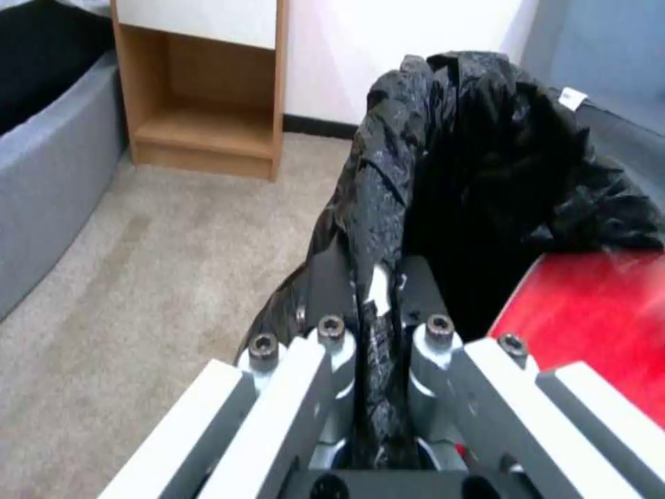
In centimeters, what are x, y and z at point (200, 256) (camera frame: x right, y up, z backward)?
(-28.3, -1.4, -72.6)

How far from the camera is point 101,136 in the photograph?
79.9cm

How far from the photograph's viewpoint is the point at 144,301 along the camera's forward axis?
62.2cm

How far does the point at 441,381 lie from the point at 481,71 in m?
0.126

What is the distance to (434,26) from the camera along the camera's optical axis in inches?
44.57

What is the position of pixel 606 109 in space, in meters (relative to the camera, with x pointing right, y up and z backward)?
(0.662, 0.250, -0.810)

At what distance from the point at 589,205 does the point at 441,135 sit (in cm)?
10.4

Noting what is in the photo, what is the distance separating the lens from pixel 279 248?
786 millimetres

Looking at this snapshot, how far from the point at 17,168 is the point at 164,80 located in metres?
0.620

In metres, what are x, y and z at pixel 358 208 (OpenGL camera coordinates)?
(0.009, 0.010, -0.119)

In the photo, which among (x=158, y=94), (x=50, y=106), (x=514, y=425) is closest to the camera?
(x=514, y=425)

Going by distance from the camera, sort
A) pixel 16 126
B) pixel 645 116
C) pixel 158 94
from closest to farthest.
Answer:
pixel 16 126, pixel 645 116, pixel 158 94

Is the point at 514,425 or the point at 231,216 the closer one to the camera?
the point at 514,425

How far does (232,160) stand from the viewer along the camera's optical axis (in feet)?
3.153

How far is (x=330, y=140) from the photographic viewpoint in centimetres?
125.7

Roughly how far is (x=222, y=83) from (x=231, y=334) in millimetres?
797

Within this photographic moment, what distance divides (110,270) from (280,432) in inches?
28.82

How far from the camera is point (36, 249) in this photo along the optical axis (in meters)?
0.594

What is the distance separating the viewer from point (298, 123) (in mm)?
1244

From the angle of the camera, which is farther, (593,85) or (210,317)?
(593,85)

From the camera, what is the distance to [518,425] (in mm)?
62

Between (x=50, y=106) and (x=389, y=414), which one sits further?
(x=50, y=106)

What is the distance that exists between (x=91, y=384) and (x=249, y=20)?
0.660 metres
